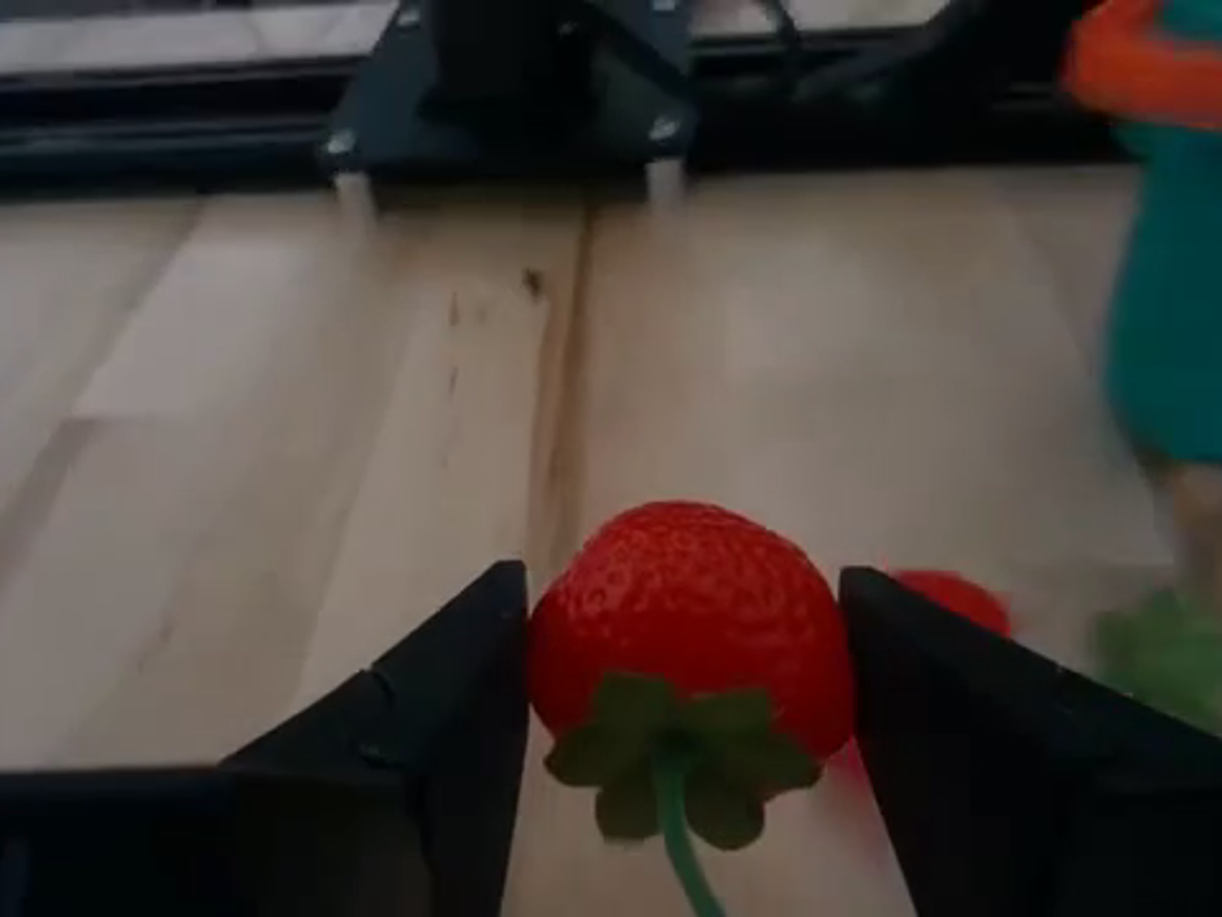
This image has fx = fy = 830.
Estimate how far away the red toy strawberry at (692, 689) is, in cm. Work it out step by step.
Physical size ≈ 3.7 cm
Edges: (553, 587), (815, 780)
Apparent size = √((815 - 553)² + (780 - 587)²) = 325 px
Depth = focal length · physical size / apparent size = 830 · 3.7 / 325 = 9.4 cm
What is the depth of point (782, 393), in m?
0.22
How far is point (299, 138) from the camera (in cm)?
29.7
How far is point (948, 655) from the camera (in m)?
0.08
